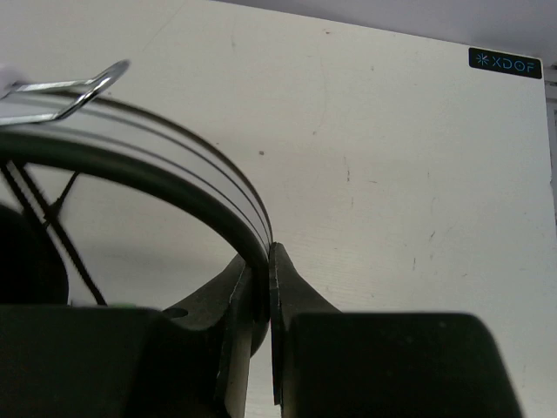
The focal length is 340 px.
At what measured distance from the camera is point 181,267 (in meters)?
0.389

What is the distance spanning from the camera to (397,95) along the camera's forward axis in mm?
462

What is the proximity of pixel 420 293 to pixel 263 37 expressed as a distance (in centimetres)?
39.4

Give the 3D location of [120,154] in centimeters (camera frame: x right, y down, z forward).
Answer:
(-4.1, -1.5, 8.7)

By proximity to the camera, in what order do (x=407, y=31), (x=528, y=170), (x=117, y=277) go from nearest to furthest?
1. (x=117, y=277)
2. (x=528, y=170)
3. (x=407, y=31)

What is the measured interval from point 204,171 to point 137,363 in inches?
3.12

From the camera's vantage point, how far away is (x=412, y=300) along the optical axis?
1.309 ft

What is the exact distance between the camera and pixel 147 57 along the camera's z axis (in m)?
0.450

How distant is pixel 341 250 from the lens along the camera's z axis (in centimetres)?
40.7

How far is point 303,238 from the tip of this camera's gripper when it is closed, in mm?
260

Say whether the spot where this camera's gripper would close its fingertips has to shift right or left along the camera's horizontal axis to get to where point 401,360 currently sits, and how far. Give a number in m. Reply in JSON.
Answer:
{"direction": "right", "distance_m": 0.018}

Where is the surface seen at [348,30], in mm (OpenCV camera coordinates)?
(99, -261, 481)

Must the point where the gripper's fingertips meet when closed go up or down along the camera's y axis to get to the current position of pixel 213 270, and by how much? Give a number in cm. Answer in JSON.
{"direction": "down", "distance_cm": 4.8}

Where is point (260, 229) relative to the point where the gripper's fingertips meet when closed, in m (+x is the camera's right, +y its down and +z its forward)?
(0.000, -0.011, -0.026)

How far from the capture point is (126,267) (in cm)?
38.5

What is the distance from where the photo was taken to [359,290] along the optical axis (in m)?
0.397

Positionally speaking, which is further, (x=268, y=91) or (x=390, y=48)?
(x=390, y=48)

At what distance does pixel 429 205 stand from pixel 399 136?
0.322ft

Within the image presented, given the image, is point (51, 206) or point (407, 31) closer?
point (51, 206)

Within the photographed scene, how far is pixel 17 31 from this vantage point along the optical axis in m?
0.445

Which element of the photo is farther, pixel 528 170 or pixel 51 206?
pixel 528 170

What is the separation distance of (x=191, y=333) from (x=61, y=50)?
541 millimetres

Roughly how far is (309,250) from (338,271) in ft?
0.136

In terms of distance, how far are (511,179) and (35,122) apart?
51.5 cm

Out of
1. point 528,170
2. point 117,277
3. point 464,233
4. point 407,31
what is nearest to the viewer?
point 117,277

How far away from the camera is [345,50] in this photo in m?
0.473

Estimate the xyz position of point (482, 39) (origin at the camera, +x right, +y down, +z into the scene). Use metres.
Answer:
(0.292, -0.250, 0.482)
